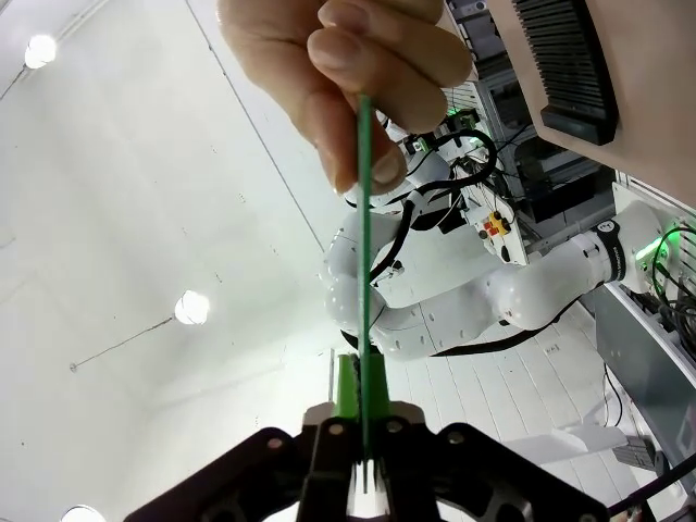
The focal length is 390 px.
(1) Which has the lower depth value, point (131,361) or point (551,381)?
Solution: point (551,381)
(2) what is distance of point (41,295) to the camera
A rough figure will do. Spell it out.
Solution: three hundred eighty-three centimetres
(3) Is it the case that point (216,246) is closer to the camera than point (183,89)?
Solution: no
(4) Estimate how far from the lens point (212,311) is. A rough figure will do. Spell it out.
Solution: six hundred two centimetres
